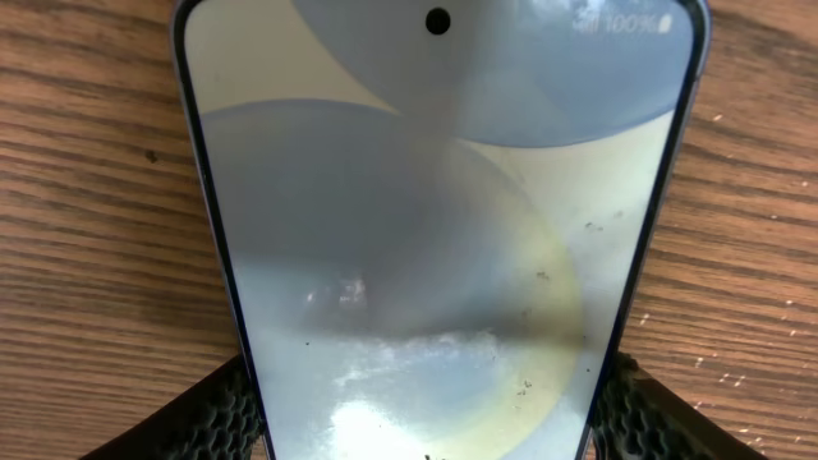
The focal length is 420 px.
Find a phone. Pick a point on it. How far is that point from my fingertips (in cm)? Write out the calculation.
Where the fingertips would meet: at (406, 377), depth ≈ 9.5 cm
Phone: at (439, 136), depth ≈ 6.5 cm
Forward = object depth - fingertip depth = 6.5 - 9.5 = -3.0 cm
Right of the fingertips ≈ 0.5 cm
Down from the fingertips ≈ -4.8 cm
Distance = √(forward² + right² + down²) = √((-3.0)² + 0.5² + (-4.8)²) = 5.7 cm
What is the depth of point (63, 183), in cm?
7.7
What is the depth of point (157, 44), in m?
0.065
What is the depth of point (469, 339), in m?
0.084
